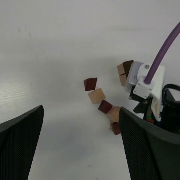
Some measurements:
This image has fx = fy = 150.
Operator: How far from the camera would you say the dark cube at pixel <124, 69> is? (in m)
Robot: Maybe 0.414 meters.
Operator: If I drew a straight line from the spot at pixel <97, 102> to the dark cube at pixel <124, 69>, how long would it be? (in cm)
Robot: About 12.5 centimeters.
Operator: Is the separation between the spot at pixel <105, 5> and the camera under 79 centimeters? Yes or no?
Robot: yes
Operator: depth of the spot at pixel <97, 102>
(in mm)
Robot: The spot at pixel <97, 102> sits about 375 millimeters away.
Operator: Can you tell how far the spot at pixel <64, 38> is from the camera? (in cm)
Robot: The depth is 38.9 centimeters.
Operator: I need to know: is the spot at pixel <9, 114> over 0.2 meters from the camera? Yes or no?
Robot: yes
